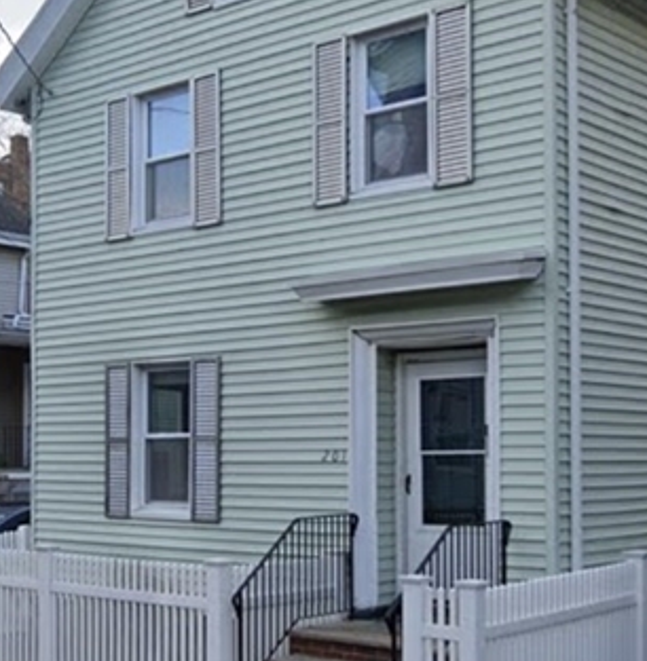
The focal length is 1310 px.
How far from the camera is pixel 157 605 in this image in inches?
401

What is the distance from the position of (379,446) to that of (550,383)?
6.51ft

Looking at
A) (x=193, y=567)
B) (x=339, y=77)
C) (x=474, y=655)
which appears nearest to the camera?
(x=474, y=655)

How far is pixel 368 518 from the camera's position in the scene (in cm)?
1140

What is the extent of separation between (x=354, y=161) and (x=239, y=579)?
3.76 metres

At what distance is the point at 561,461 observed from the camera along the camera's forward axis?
33.3 feet

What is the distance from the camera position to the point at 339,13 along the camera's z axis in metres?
11.9

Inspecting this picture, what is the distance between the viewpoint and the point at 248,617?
10.1 meters

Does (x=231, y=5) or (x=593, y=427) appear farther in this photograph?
(x=231, y=5)

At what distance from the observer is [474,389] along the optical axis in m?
11.1

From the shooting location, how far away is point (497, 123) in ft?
34.5

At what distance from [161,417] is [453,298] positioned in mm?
4148

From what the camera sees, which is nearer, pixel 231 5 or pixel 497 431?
pixel 497 431

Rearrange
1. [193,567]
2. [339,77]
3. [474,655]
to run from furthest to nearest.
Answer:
[339,77]
[193,567]
[474,655]

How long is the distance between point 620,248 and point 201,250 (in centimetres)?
431

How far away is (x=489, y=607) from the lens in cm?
804

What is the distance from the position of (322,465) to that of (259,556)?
1117 mm

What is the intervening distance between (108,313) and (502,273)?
5.40 metres

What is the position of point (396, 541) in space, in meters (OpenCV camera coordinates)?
(0.64, 1.83, 11.45)

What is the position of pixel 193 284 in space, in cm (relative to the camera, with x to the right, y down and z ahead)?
(-127, -47, 1317)

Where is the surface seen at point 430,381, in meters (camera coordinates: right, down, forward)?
(0.94, 0.44, 11.46)

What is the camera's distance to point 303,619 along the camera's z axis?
430 inches

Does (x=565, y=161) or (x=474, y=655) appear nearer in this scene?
(x=474, y=655)
